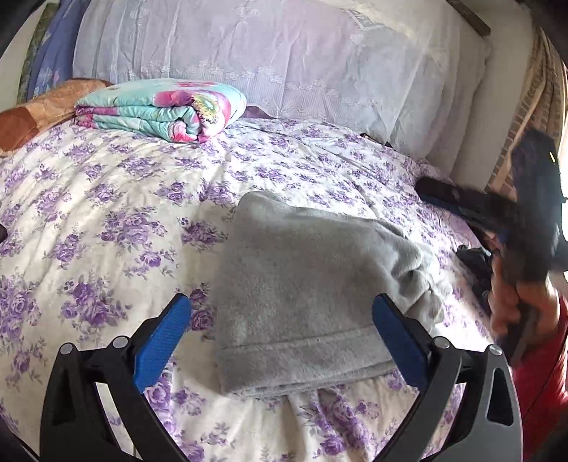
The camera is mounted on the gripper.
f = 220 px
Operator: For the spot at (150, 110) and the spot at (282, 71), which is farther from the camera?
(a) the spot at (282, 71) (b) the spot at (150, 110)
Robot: a
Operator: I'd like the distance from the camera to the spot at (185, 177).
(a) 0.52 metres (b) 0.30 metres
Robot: b
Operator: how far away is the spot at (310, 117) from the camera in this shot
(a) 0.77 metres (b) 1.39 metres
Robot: a
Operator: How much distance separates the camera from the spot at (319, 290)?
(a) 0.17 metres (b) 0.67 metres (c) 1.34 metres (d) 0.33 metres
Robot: a
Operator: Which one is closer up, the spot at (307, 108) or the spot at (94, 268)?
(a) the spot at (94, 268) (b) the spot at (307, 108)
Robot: a
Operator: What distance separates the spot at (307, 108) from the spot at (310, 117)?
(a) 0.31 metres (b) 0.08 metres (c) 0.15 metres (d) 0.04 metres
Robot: d
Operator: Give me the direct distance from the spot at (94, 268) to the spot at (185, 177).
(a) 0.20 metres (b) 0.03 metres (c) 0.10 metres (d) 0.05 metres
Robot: a
